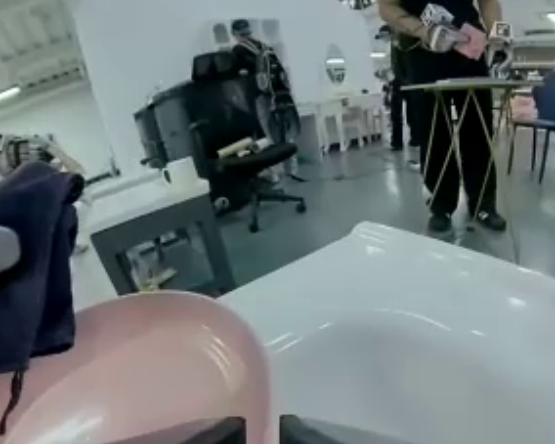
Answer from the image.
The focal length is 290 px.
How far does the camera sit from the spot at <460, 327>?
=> 0.19m
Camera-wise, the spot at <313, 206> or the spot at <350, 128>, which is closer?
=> The spot at <313, 206>
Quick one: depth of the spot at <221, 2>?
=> 3.06m
